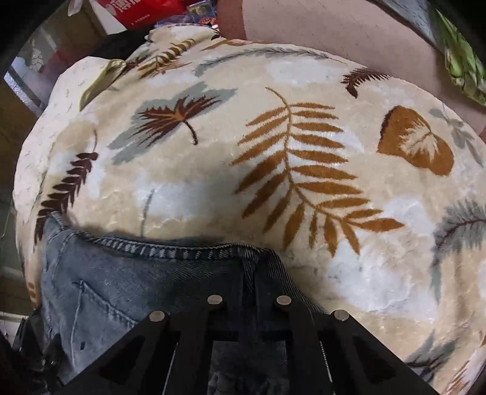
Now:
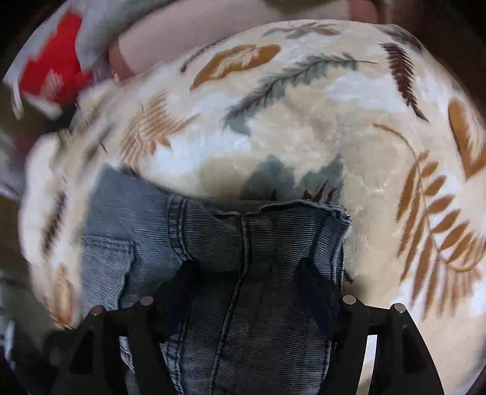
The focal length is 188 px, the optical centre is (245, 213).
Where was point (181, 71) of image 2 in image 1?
[349, 93]
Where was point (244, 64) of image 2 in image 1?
[431, 159]
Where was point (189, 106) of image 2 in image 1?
[385, 190]
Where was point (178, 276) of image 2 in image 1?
on the gripper
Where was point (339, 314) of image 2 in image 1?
on the gripper
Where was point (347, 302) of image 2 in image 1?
on the gripper
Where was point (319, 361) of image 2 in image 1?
on the gripper
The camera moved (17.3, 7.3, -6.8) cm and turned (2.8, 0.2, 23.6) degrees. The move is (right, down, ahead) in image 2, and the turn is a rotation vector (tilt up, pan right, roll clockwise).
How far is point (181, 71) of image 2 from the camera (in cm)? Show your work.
In image 1: (349, 93)
Lens distortion: too large to triangulate
Depth by eye ≈ 24.8 cm
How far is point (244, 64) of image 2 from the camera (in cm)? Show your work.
In image 1: (431, 159)
Lens distortion: too large to triangulate
Depth by eye ≈ 20.0 cm
